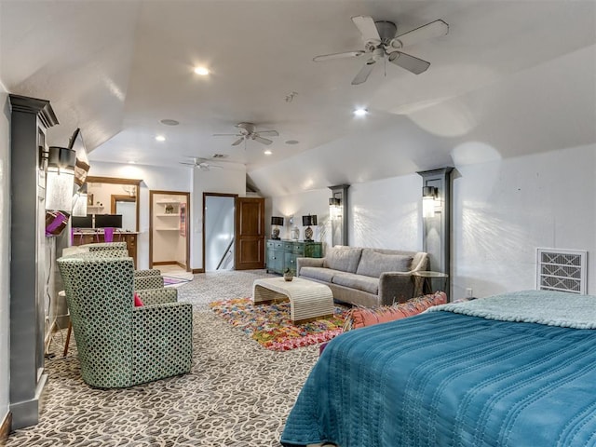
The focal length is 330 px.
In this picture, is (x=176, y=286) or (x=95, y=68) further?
(x=176, y=286)

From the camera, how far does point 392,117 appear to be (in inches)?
179

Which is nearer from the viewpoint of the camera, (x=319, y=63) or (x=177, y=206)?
(x=319, y=63)

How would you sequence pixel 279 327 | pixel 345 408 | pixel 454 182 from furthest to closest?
pixel 454 182, pixel 279 327, pixel 345 408

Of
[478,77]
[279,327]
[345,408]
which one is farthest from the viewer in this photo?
[279,327]

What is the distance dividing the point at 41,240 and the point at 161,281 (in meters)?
1.74

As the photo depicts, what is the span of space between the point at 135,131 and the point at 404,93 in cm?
424

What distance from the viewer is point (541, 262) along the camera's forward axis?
393 centimetres

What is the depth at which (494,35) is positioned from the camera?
2.52 m

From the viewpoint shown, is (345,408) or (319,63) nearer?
(345,408)

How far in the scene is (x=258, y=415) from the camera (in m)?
2.21

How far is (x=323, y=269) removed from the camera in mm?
6113

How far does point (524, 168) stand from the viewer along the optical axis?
410cm

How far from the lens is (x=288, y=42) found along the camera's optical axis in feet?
8.71

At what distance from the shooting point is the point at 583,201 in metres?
3.55

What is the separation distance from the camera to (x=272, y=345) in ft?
11.2

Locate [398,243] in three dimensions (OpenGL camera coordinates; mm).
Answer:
(1820, -364, -5922)

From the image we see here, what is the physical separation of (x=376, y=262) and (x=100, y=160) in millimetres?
6678

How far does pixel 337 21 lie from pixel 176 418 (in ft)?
9.83

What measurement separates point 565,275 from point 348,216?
12.9ft

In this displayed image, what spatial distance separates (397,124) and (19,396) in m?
4.89

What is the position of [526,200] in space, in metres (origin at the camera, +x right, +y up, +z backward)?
(2.86, 0.29, -4.08)

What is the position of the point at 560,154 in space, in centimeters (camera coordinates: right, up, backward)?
(303, 80, -376)
